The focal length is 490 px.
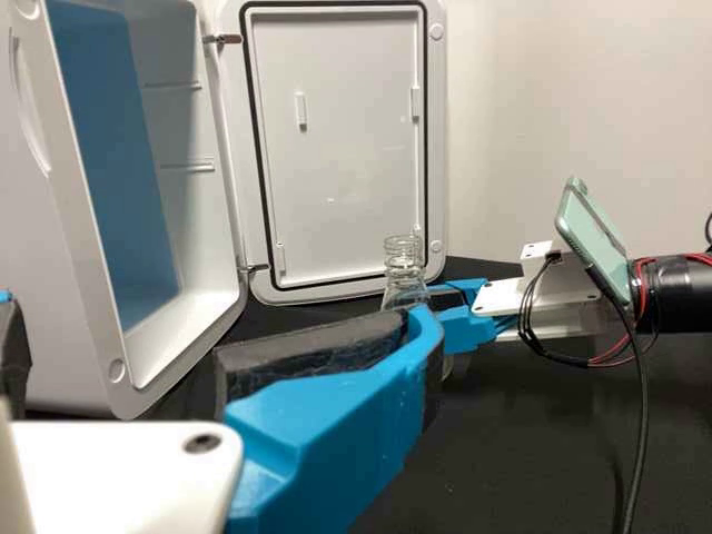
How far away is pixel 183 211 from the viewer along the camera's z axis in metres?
0.591

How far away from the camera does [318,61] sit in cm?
56.8

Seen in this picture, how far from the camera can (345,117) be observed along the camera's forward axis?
0.593 metres

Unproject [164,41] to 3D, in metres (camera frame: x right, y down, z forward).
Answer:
(-0.200, -0.240, 0.533)

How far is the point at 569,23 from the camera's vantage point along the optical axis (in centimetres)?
63.2

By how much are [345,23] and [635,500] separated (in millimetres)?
520

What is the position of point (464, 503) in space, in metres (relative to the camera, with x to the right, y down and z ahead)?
(0.073, 0.154, 0.330)

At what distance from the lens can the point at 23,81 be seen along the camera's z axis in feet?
1.043

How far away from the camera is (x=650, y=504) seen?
322 millimetres

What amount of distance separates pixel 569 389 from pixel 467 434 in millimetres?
114

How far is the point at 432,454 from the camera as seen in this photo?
1.227ft

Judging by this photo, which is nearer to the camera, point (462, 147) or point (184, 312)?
point (184, 312)

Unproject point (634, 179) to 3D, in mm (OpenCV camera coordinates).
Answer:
(369, -117, 661)

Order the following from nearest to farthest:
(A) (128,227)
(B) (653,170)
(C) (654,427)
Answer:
(C) (654,427)
(A) (128,227)
(B) (653,170)

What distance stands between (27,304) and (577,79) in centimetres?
65.7

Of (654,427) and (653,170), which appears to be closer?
(654,427)

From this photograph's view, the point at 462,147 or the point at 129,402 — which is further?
the point at 462,147

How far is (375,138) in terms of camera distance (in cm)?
60.9

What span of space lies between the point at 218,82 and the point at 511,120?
396mm

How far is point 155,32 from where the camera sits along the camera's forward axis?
0.531m

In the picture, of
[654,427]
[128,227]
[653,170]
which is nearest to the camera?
[654,427]

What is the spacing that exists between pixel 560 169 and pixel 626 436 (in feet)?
1.364

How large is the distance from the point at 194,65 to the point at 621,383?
1.730 feet
